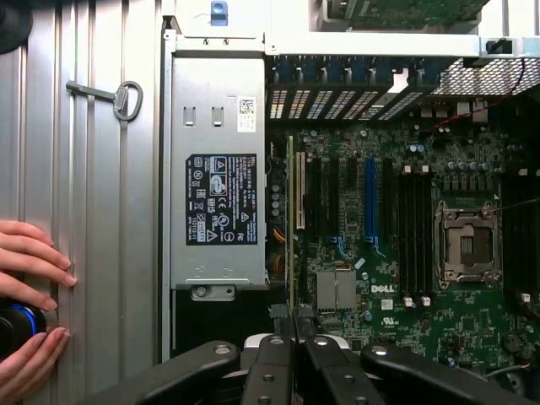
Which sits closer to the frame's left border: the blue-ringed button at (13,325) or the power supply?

the blue-ringed button

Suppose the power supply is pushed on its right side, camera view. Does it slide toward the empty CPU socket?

no

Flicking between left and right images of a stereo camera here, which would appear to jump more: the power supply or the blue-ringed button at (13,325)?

the power supply

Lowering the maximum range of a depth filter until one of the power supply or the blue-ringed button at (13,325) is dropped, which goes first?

the blue-ringed button

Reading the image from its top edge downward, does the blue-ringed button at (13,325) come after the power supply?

yes

